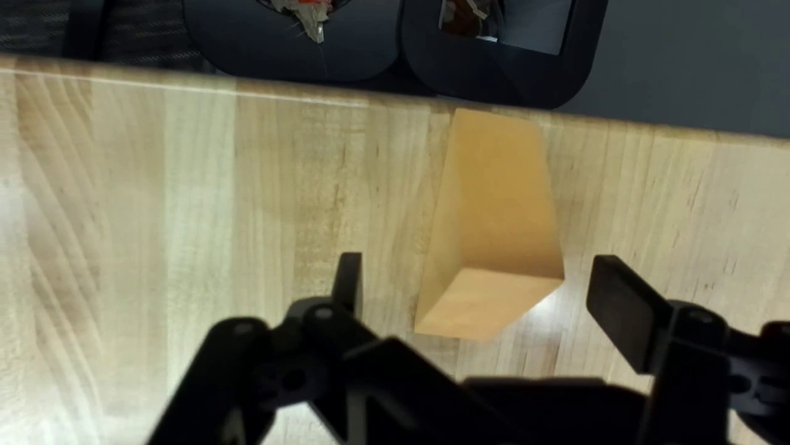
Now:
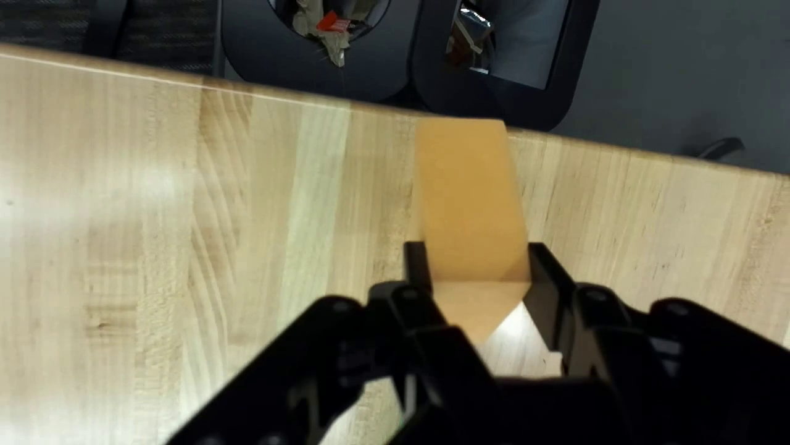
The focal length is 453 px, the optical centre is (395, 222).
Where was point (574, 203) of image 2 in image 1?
[574, 206]
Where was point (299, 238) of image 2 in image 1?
[185, 273]
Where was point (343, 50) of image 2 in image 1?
[321, 24]
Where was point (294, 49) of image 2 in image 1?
[266, 26]
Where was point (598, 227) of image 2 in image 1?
[609, 237]
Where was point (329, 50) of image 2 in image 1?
[305, 25]
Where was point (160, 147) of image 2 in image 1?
out of view
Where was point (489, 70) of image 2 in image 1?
[498, 38]
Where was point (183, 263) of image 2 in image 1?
[29, 314]
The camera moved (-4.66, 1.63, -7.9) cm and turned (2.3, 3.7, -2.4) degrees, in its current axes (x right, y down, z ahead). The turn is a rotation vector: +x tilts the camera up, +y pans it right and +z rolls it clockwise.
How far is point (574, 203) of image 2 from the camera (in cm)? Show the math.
Match in image 1: (574, 206)
Lens distortion: small
Without the rotation = (574, 206) rotated by (-2.3, -3.7, 2.4) degrees = (541, 231)
Disparity in x = 541 - 574 = -33 px
Pixels from centre = 541 - 395 = 146 px
Depth = (focal length * move right - pixels from centre * move ahead) / disparity = (453 * (-4.66) - 146 * (-7.9)) / (-33) = (-2110.98 - (-1153.4)) / (-33) = -957.58 / (-33) = 29.0 cm
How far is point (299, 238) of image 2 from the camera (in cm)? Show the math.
Match in image 1: (185, 273)
Lens distortion: small
Without the rotation = (185, 273) rotated by (-2.3, -3.7, 2.4) degrees = (145, 284)
Disparity in x = 145 - 299 = -154 px
Pixels from centre = 145 - 395 = -250 px
Depth = (focal length * move right - pixels from centre * move ahead) / disparity = (453 * (-4.66) - (-250) * (-7.9)) / (-154) = (-2110.98 - 1975) / (-154) = -4085.98 / (-154) = 26.5 cm
